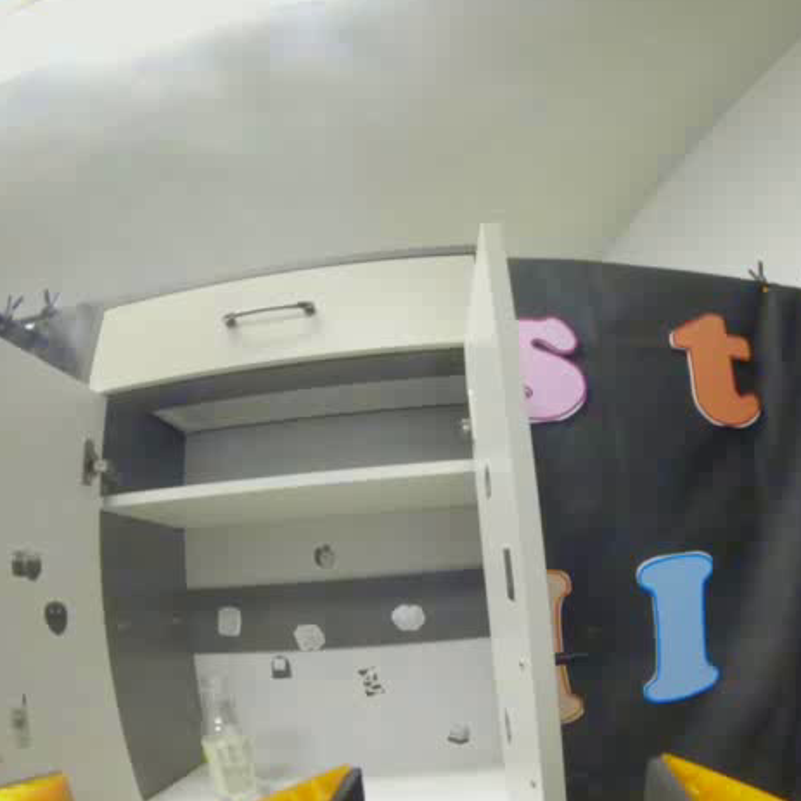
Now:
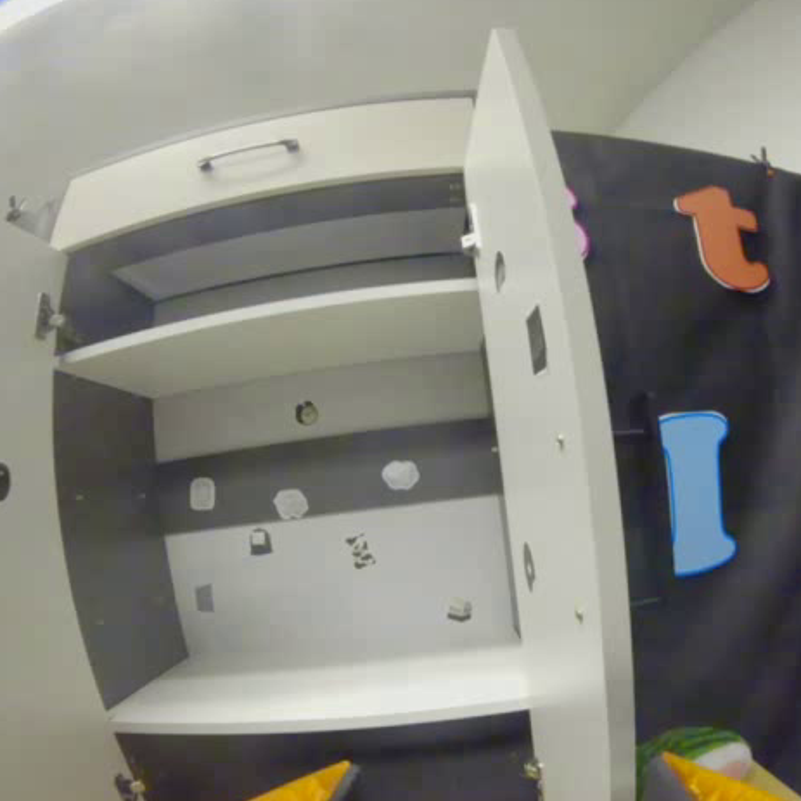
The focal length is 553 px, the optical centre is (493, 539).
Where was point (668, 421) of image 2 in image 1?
[656, 563]
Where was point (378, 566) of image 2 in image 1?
[386, 695]
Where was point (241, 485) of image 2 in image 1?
[265, 616]
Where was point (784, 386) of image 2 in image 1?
[771, 516]
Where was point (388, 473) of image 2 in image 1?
[397, 615]
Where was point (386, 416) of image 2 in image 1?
[396, 563]
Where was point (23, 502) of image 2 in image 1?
[77, 634]
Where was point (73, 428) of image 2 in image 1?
[117, 563]
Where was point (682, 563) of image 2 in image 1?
[663, 691]
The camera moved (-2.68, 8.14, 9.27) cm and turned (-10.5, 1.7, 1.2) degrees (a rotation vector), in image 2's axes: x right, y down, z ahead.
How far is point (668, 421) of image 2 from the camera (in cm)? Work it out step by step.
Match in image 1: (656, 563)
Lens distortion: too large to triangulate
Depth by eye ≈ 89.4 cm
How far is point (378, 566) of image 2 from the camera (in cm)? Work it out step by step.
Match in image 1: (386, 695)
Lens distortion: too large to triangulate
Depth by eye ≈ 78.5 cm
